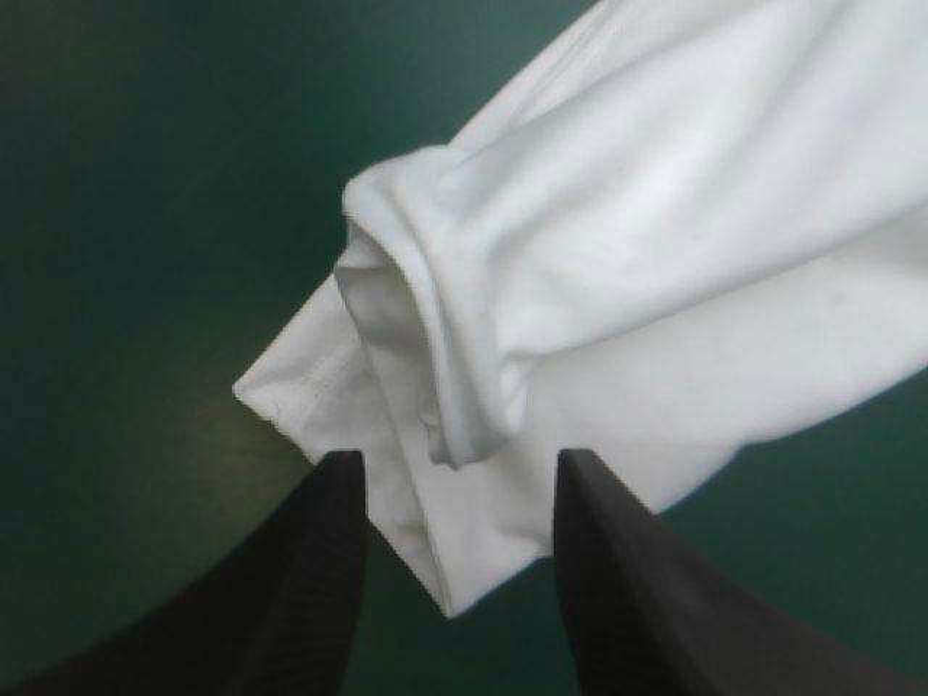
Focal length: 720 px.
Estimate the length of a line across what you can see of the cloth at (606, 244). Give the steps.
True size ≈ 13.0 cm
Opposite edges: (516, 77), (724, 462)
Apparent size = sqrt((724 - 516)^2 + (462 - 77)^2) = 438 px
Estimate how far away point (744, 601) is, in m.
0.075
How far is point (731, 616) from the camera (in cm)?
7.1
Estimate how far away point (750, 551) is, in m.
0.224
